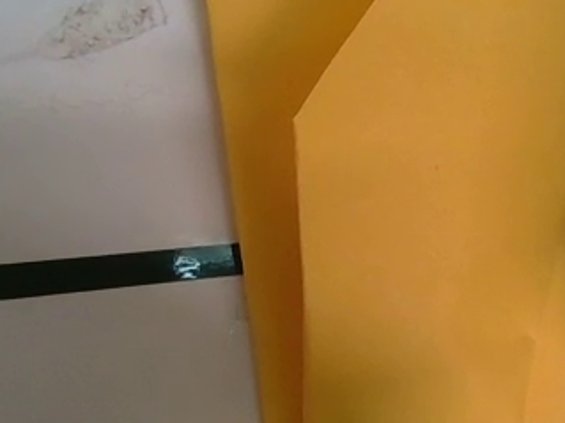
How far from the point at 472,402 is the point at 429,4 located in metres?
0.055

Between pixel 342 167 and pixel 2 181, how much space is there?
0.130 ft

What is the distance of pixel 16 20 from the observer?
0.084 meters

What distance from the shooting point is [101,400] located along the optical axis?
8.4 centimetres

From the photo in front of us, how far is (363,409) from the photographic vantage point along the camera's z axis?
9.0 centimetres

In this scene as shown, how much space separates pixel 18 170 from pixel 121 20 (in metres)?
0.021

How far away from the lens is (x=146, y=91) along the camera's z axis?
0.287ft

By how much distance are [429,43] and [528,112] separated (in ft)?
0.061

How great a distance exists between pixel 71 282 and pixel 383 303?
3.9cm

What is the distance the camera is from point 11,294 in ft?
0.268

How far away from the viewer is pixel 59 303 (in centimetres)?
8.3

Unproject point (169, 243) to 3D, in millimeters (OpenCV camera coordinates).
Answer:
(-14, 4, 87)

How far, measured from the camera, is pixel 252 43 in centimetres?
9.1

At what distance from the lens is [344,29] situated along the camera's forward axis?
0.310 ft

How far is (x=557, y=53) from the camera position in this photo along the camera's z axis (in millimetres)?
102

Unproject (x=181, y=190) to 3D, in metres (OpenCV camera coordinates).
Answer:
(-0.012, -0.002, 0.088)

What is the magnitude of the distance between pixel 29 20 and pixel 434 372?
6.6 centimetres

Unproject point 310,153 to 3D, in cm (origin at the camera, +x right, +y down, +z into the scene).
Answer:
(0.4, -0.7, 8.8)
